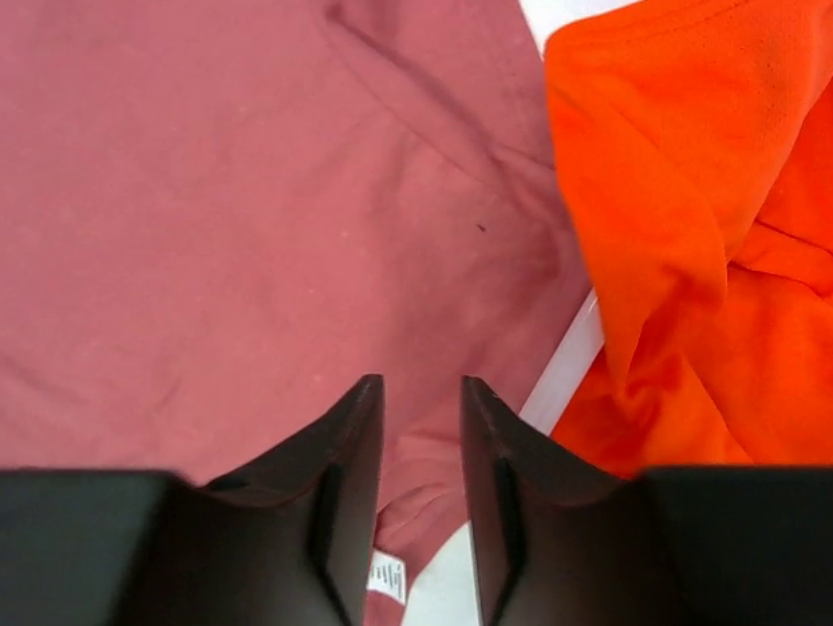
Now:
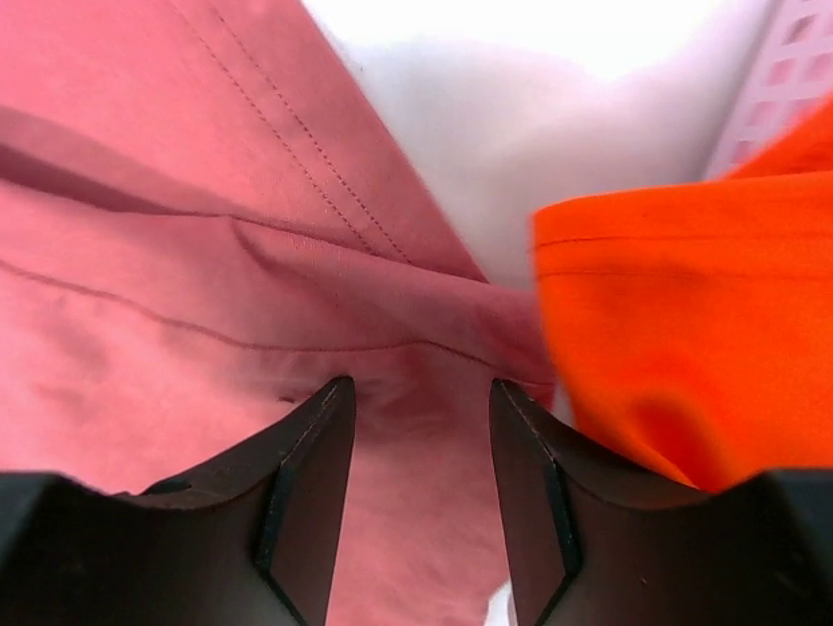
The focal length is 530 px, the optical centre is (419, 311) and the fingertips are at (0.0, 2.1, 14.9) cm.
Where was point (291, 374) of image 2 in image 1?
[483, 205]
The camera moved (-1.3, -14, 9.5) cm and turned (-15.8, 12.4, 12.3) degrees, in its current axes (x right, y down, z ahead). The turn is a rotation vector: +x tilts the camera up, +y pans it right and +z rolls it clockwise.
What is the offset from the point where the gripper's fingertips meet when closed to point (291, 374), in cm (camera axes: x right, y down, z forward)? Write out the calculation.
Same point in image 1: (483, 205)
Lens distortion: small
Without the rotation = (483, 205) rotated by (15.8, -12.4, -12.3) degrees = (325, 40)
Shift in y = 40 - 374 = -334 px
Pixels from centre = 40 - 311 = -271 px
Depth = (focal length * move down - pixels from centre * move ahead) / shift = (530 * (-14) - (-271) * 9.5) / (-334) = (-7420 - (-2574.5)) / (-334) = -4845.5 / (-334) = 14.5 cm
Right of the camera = (x - centre x) * depth / focal length = (291 - 419) * 14.5 / 530 = -3.5 cm
Down from the camera = (y - centre y) * depth / focal length = (374 - 311) * 14.5 / 530 = 1.7 cm
Offset = (right, down, depth) - fingertips = (-3.5, 1.7, 14.5) - (0.0, 2.1, 14.9) = (-3.5, -0.4, -0.4) cm
Between the fingers? maybe
